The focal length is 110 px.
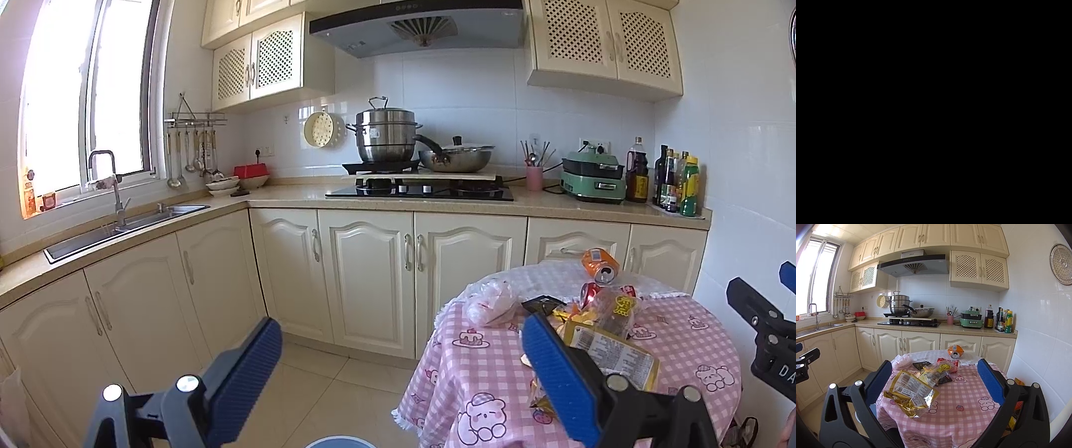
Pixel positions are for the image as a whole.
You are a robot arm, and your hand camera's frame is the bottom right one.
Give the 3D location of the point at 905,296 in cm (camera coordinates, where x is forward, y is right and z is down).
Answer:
(134.2, -39.5, -44.9)

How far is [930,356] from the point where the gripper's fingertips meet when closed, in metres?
0.503

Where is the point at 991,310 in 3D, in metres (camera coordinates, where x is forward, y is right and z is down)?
(1.165, 0.694, -0.239)

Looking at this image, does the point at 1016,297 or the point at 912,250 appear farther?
the point at 912,250

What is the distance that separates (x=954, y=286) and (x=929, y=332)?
79.9 centimetres

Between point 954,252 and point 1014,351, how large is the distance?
1.374 meters

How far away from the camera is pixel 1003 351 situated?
95.1 centimetres

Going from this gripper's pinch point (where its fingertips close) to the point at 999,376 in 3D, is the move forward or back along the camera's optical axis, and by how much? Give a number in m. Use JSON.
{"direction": "back", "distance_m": 0.057}

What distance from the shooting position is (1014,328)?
94.6 cm

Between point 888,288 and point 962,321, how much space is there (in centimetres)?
138.3

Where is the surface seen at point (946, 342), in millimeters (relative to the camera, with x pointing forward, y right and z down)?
(1039, 113, 117)

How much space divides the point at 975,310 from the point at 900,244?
4.719 ft

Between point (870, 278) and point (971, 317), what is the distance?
1.608 metres

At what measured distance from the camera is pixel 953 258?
43.05 inches

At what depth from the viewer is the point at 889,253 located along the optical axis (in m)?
1.099

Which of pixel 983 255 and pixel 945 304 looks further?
pixel 945 304

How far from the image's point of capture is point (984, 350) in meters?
0.987

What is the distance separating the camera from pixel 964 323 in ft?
3.714

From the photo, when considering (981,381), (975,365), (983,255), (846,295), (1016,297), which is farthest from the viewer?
(846,295)

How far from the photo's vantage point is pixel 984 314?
1.450 meters

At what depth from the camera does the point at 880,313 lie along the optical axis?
1.756 m

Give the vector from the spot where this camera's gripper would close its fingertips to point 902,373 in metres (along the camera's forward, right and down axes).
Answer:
(0.154, -0.095, 0.091)

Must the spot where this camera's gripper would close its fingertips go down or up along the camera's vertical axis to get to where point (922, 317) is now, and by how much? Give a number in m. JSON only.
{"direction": "up", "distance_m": 0.191}

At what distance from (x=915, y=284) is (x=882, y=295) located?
0.652 m

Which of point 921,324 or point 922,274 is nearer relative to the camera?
point 921,324

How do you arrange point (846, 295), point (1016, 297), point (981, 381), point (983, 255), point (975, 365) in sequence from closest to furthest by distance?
1. point (981, 381)
2. point (975, 365)
3. point (1016, 297)
4. point (983, 255)
5. point (846, 295)

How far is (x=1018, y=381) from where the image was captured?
649mm
